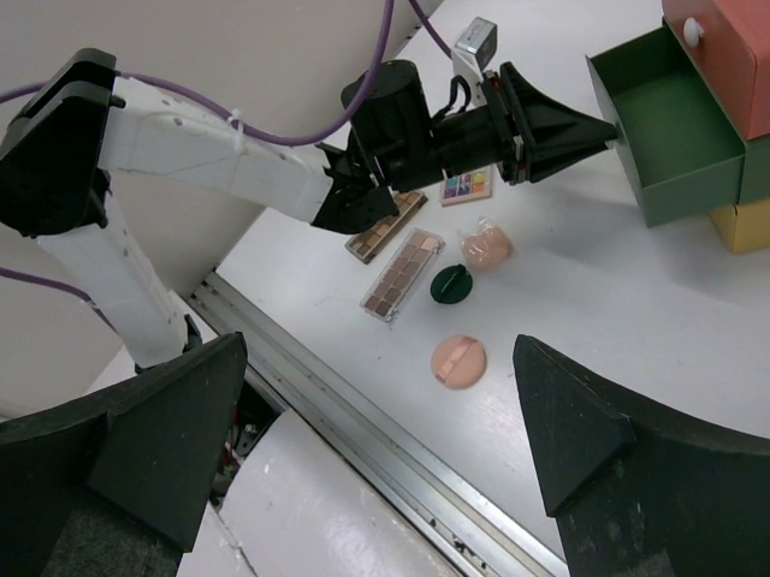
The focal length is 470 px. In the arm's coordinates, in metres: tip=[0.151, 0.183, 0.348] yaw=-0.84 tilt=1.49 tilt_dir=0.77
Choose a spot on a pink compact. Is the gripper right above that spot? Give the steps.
Pink compact: at (458, 361)
Going straight down, the gripper lands at: (578, 510)
Offset right in the image ≈ -0.090 m
Offset up in the image ≈ 0.153 m
Image right, in the arm's axes = (cos(yaw), sin(yaw)) = (cos(-0.84), sin(-0.84)) = (0.667, -0.745)
Image up, in the arm's axes = (-sin(yaw), cos(yaw)) = (0.745, 0.667)
Move = offset right × image right + offset up × image up = -0.090 × (0.667, -0.745) + 0.153 × (0.745, 0.667) = (0.054, 0.169) m
New position = tip + move = (0.151, 0.183) + (0.054, 0.169) = (0.205, 0.352) m
Distance to move = √(0.054² + 0.169²) = 0.177 m
Lined up (within 0.02 m)? 0.177 ≥ 0.02, so no
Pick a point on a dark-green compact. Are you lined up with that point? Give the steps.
Dark-green compact: at (452, 284)
Going straight down, the gripper lands at: (578, 510)
Offset right in the image ≈ -0.090 m
Offset up in the image ≈ 0.253 m
Image right, in the arm's axes = (cos(yaw), sin(yaw)) = (cos(-0.84), sin(-0.84)) = (0.667, -0.745)
Image up, in the arm's axes = (-sin(yaw), cos(yaw)) = (0.745, 0.667)
Move = offset right × image right + offset up × image up = -0.090 × (0.667, -0.745) + 0.253 × (0.745, 0.667) = (0.128, 0.236) m
New position = tip + move = (0.151, 0.183) + (0.128, 0.236) = (0.279, 0.419) m
Distance to move = √(0.128² + 0.236²) = 0.268 m
Lined up (within 0.02 m)? 0.268 ≥ 0.02, so no
